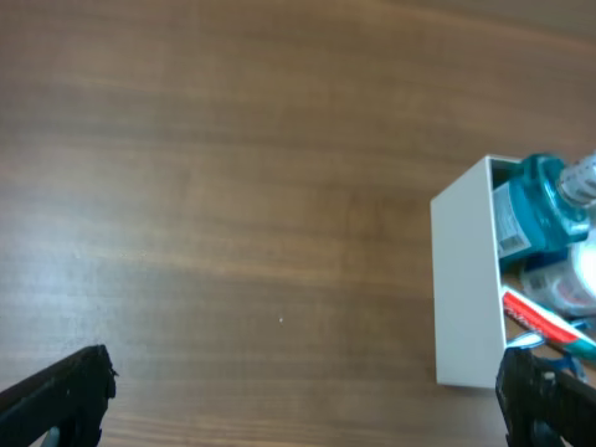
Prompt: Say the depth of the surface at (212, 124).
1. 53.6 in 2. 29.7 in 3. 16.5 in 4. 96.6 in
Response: 3

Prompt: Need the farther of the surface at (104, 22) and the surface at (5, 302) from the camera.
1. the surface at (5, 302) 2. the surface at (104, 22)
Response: 2

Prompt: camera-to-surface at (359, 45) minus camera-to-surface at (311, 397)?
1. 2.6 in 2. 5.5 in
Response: 2

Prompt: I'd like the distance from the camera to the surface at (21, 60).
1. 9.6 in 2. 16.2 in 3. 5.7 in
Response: 2

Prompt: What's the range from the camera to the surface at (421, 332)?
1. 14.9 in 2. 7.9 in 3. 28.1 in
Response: 1

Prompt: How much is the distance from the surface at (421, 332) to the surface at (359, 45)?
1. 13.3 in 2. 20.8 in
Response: 1

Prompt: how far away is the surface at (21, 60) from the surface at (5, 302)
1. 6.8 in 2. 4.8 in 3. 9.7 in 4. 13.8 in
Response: 3

